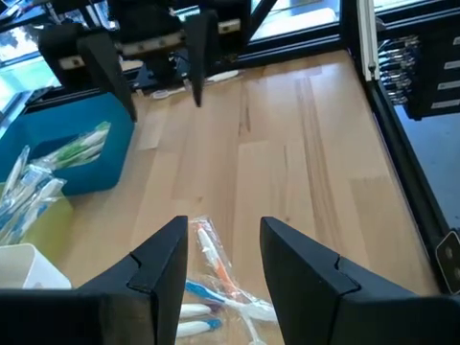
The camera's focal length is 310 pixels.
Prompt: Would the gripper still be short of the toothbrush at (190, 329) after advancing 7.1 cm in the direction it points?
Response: Yes.

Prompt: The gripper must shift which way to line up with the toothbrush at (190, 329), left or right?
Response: Looks like left.

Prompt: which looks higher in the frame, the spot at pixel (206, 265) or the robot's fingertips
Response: In the frame, the robot's fingertips appear higher than the spot at pixel (206, 265).

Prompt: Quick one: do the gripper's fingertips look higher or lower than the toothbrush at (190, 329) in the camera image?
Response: In the camera image, the gripper's fingertips appear higher than the toothbrush at (190, 329).

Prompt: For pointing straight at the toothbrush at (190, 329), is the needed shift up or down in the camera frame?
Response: I'd say down.

